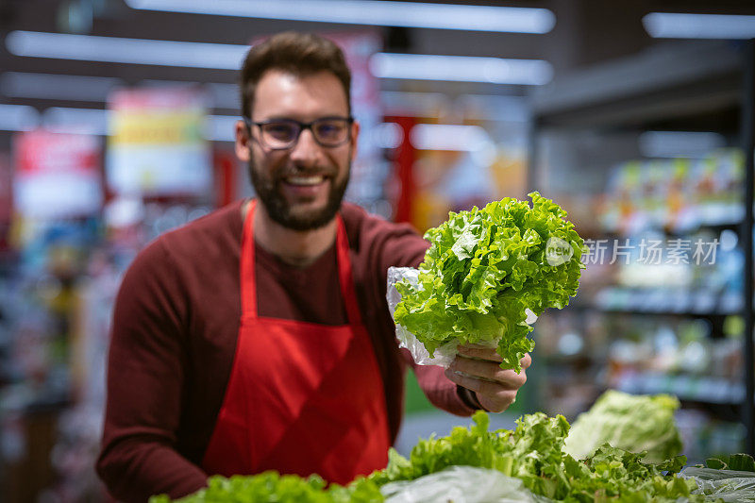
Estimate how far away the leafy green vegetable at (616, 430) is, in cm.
245.0
